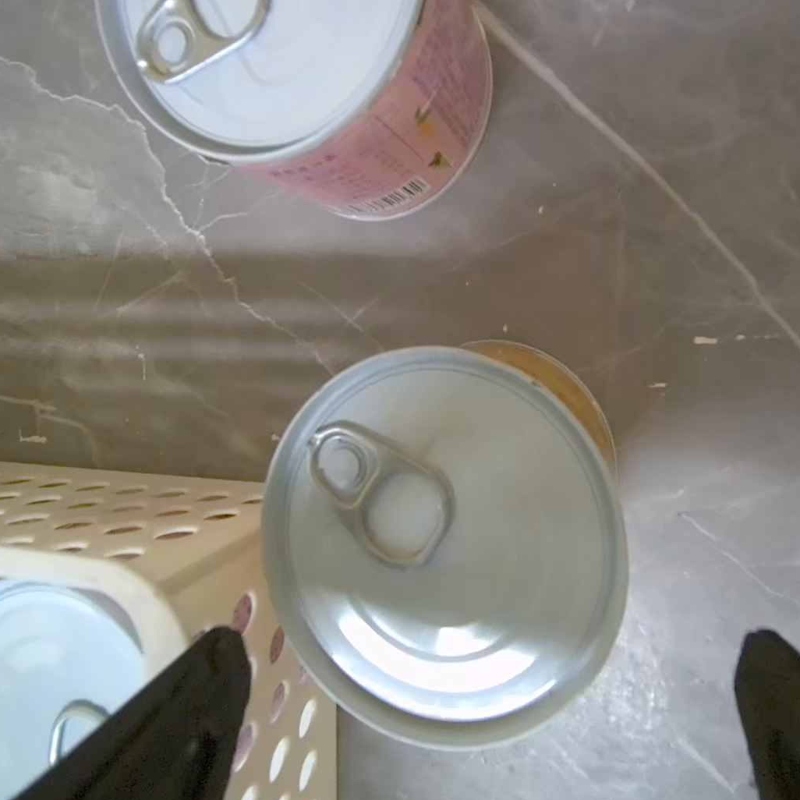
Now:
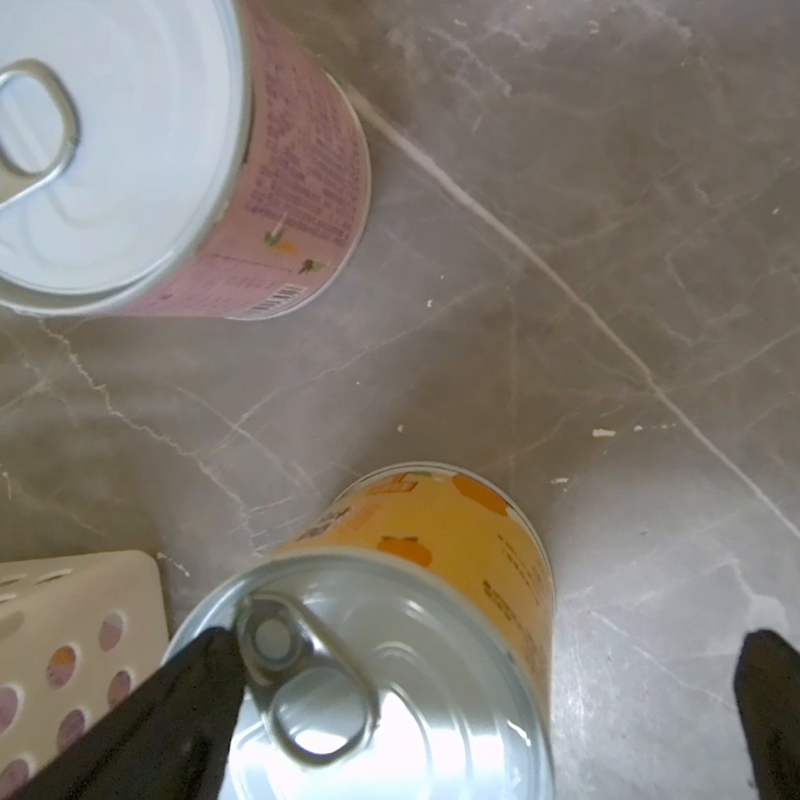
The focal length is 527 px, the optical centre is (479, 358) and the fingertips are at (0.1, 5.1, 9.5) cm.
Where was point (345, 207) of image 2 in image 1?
[473, 108]
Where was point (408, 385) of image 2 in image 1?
[515, 287]
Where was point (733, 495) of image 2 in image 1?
out of view
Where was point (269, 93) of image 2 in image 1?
out of view
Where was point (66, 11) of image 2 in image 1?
out of view
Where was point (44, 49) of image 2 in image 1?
out of view
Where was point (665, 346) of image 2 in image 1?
[773, 257]
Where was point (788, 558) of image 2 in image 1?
out of view
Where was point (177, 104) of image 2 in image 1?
out of view
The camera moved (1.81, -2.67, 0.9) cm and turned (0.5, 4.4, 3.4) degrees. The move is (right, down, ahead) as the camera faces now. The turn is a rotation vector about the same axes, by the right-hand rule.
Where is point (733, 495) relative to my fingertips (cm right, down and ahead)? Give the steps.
Same point in image 1: out of view, so can't triangulate
Estimated depth: about 14.5 cm
Right of the camera: about 7.0 cm
Down from the camera: about 3.5 cm
From the fingertips = (right, down, depth) - fingertips = (7.0, 3.5, 14.5) - (0.1, 5.1, 9.5) = (6.9, -1.6, 5.0) cm
Between the fingers? no
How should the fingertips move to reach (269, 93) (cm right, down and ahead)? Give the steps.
Same point in image 1: out of view, so can't triangulate
Estimated depth: about 9.8 cm
Right of the camera: about -3.9 cm
Down from the camera: about -4.6 cm
From the fingertips = (right, down, depth) - fingertips = (-3.9, -4.6, 9.8) - (0.1, 5.1, 9.5) = (-4.0, -9.7, 0.3) cm
Between the fingers? no
